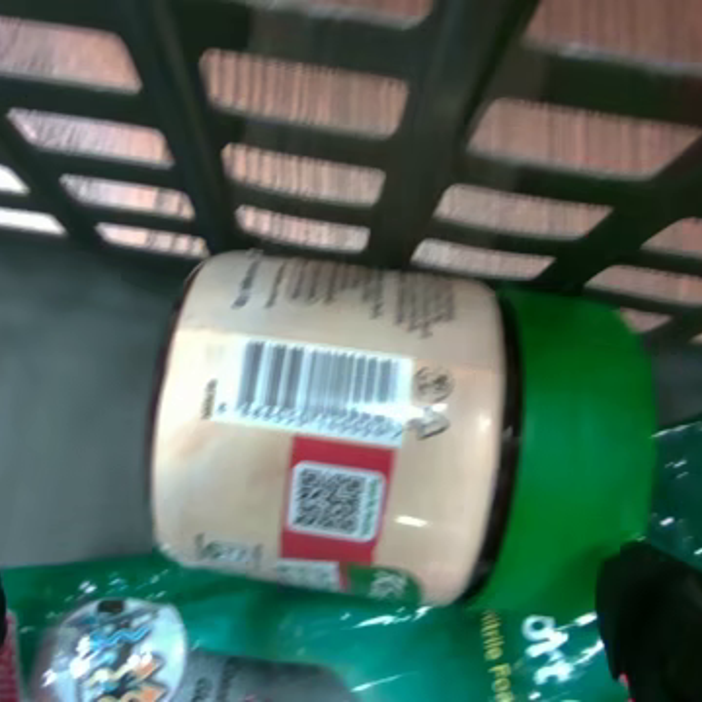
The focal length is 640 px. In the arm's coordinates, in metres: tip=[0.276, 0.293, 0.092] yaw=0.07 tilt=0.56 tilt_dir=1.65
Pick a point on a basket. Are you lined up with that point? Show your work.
Basket: pixel (328, 98)
Going straight down, the gripper lands at: (305, 558)
Gap right in the image ≈ 0.003 m
Gap up in the image ≈ 0.065 m
Image right, in the arm's axes = (cos(yaw), sin(yaw)) = (cos(0.07), sin(0.07)) = (0.998, 0.070)
Image up, in the arm's axes = (-sin(yaw), cos(yaw)) = (-0.070, 0.998)
Move = gap right × image right + gap up × image up = 0.003 × (0.998, 0.070) + 0.065 × (-0.070, 0.998) = (-0.002, 0.065) m
New position = tip + move = (0.276, 0.293) + (-0.002, 0.065) = (0.274, 0.358) m
Length of the move = √((-0.002)² + 0.065²) = 0.065 m
Lined up (within 0.02 m)? 0.065 ≥ 0.02, so no
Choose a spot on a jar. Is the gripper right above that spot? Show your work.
Jar: pixel (309, 422)
Going straight down, the gripper lands at: (305, 558)
Gap right in the image ≈ 0.001 m
Gap up in the image ≈ 0.023 m
Image right, in the arm's axes = (cos(yaw), sin(yaw)) = (cos(0.07), sin(0.07)) = (0.998, 0.070)
Image up, in the arm's axes = (-sin(yaw), cos(yaw)) = (-0.070, 0.998)
Move = gap right × image right + gap up × image up = 0.001 × (0.998, 0.070) + 0.023 × (-0.070, 0.998) = (-0.001, 0.023) m
New position = tip + move = (0.276, 0.293) + (-0.001, 0.023) = (0.275, 0.316) m
Length of the move = √((-0.001)² + 0.023²) = 0.023 m
Lined up (within 0.02 m)? 0.023 ≥ 0.02, so no
